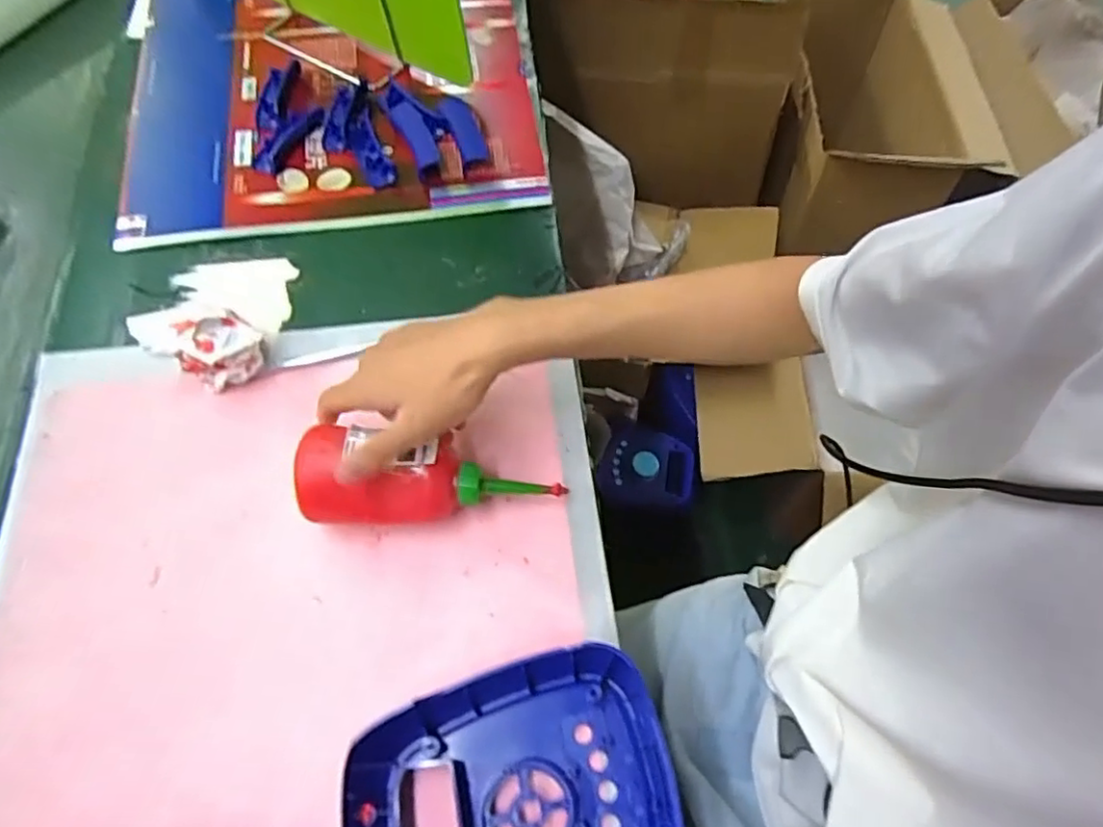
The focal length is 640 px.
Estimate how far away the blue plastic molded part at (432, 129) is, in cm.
60.4
